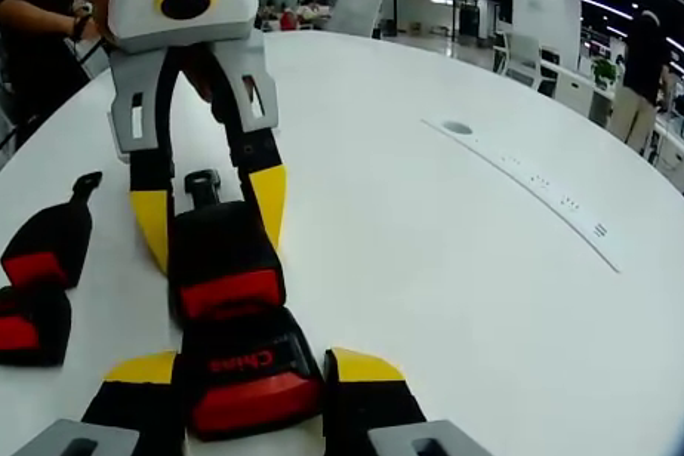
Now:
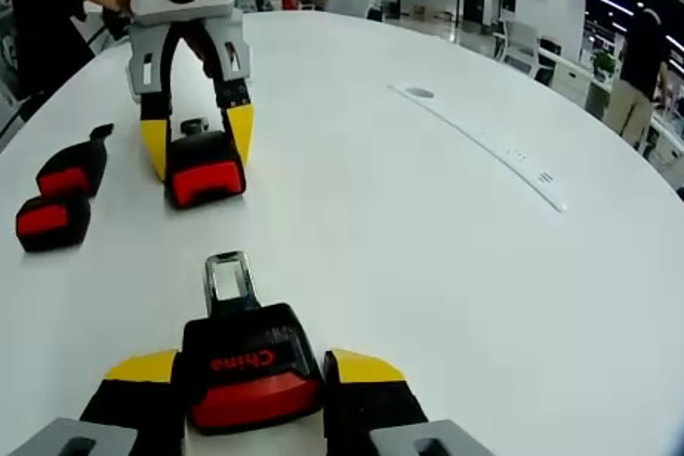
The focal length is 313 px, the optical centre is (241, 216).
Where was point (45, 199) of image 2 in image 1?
[11, 298]
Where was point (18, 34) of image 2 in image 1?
[8, 57]
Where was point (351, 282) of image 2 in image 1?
hidden
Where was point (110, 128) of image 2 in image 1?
[97, 178]
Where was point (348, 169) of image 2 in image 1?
[408, 249]
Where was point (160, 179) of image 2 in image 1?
[161, 271]
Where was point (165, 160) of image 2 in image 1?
[166, 246]
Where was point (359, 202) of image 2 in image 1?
[429, 302]
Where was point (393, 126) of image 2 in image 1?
[442, 177]
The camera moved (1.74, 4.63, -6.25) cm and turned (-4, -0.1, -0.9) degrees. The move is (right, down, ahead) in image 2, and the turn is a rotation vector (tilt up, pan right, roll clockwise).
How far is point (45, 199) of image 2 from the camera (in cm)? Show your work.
Match in image 1: (11, 298)
Lens distortion: too large to triangulate
Depth by eye ≈ 19.1 cm
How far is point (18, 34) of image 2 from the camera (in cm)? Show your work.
Match in image 1: (8, 57)
Lens distortion: too large to triangulate
Depth by eye ≈ 91.1 cm
